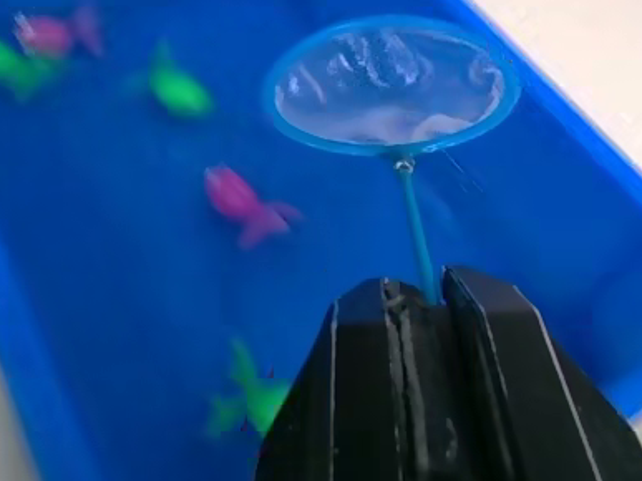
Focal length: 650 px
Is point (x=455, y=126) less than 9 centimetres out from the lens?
No
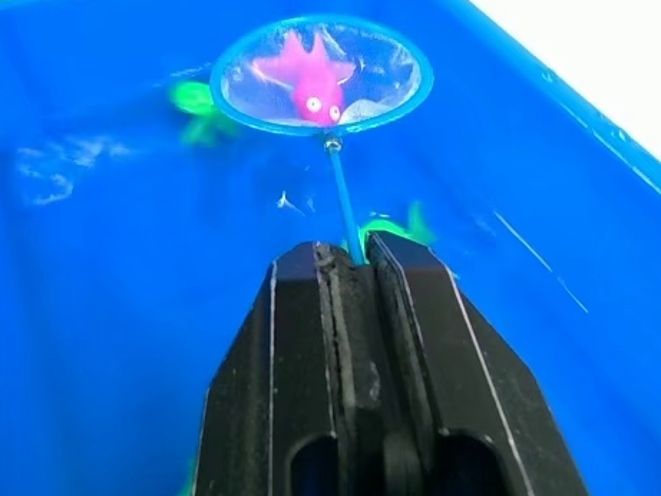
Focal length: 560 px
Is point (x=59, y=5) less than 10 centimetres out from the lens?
No
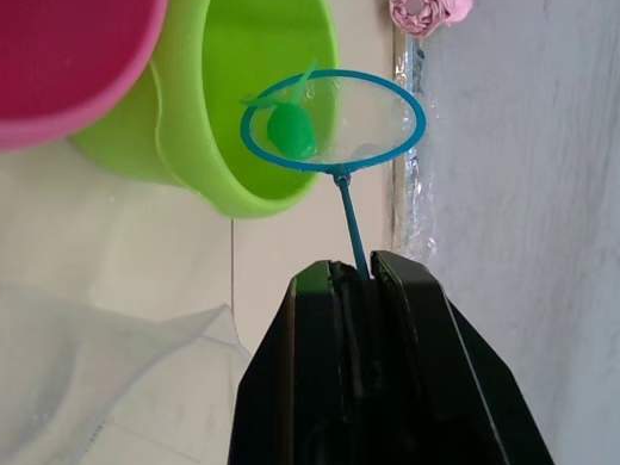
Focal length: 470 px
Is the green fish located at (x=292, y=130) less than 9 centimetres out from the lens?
No
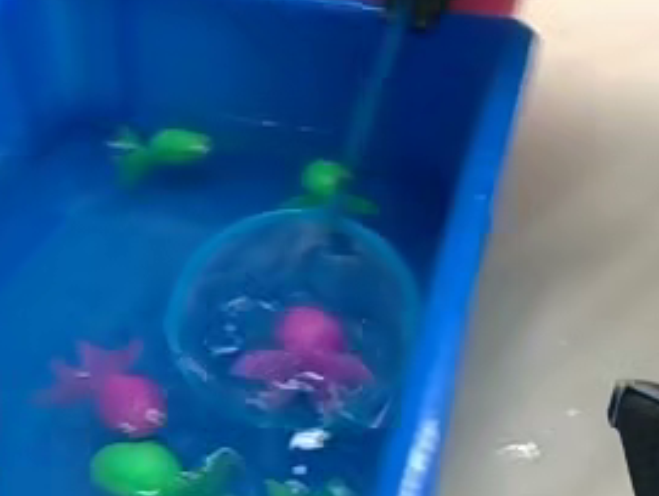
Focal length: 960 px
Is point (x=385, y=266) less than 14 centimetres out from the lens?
No
